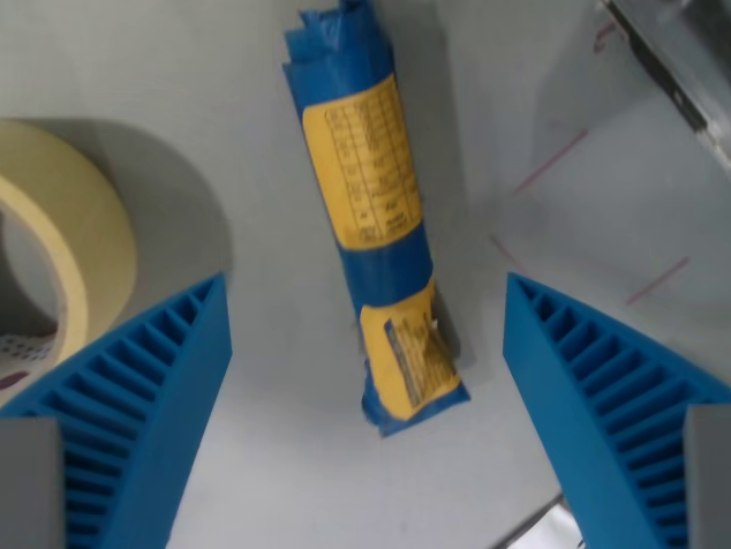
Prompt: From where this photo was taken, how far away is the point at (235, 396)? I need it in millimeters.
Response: Estimated at 292 mm.

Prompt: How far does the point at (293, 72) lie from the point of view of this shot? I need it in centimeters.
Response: The depth is 21.9 cm.

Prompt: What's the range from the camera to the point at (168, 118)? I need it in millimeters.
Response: Depth: 251 mm.

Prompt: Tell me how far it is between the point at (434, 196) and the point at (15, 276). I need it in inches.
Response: That's roughly 6.5 in.

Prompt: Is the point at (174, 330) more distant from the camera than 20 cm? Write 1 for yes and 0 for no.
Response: 0

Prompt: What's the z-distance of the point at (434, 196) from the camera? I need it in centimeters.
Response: The camera is 25.9 cm from the point at (434, 196).

